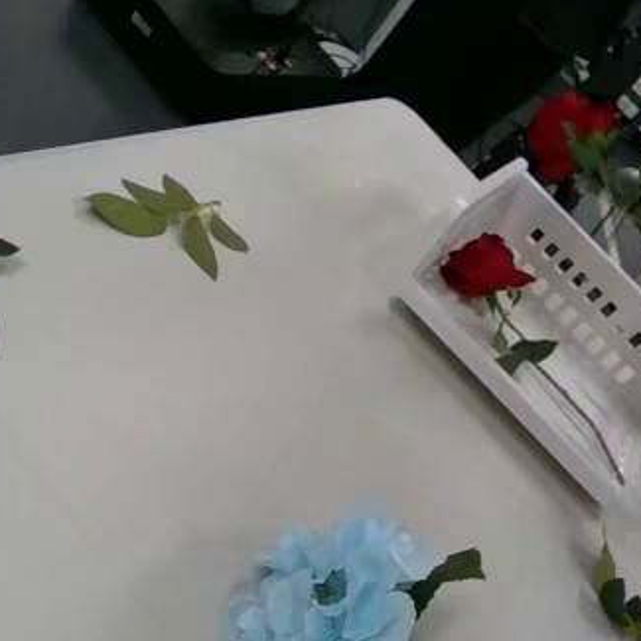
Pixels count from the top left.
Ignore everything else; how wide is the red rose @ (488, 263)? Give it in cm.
7.4
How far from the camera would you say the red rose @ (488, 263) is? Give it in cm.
84.2
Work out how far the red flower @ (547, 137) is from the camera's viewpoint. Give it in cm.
117.5
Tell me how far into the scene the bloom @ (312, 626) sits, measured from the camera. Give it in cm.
41.2
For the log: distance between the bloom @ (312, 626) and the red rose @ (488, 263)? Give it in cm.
54.5
